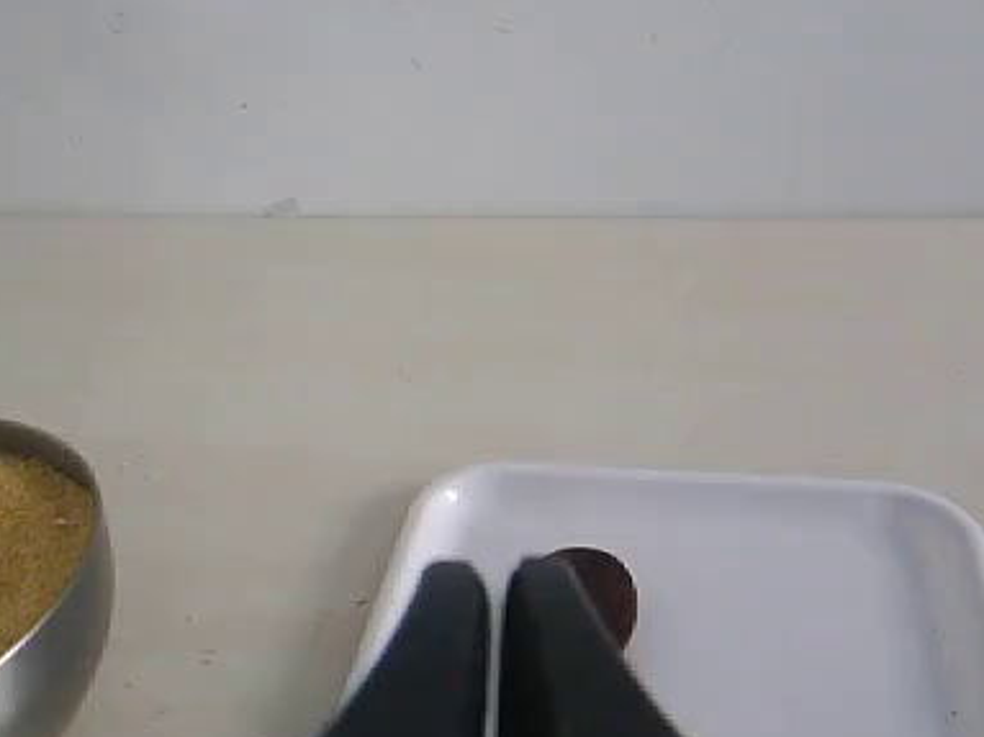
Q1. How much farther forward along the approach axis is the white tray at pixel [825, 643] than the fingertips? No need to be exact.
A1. 24 centimetres forward.

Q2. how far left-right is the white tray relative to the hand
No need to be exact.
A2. 10 centimetres to the right to line up with the white tray.

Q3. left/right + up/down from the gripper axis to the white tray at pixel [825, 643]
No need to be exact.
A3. To line the gripper up with the white tray at pixel [825, 643] in its own frame, it should move 10 centimetres to the right and 17 centimetres down.

